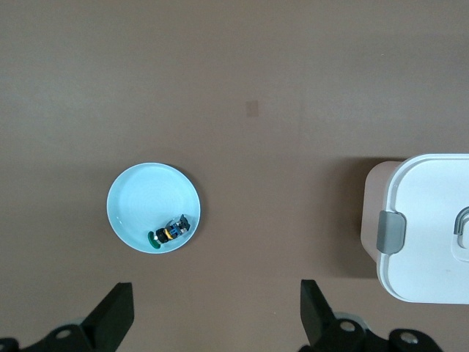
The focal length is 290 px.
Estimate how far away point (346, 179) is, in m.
0.562
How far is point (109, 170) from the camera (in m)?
0.559
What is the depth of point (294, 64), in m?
0.528
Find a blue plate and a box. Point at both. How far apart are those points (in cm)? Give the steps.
Blue plate: pixel (140, 202), depth ≈ 56.3 cm
Box: pixel (425, 228), depth ≈ 42.6 cm
Difference across the image ≈ 47.8 cm
Depth difference = 56.3 - 42.6 = 13.7 cm
Total distance = √(difference across the image² + depth difference²) = √(47.8² + 13.7²) = 49.7 cm
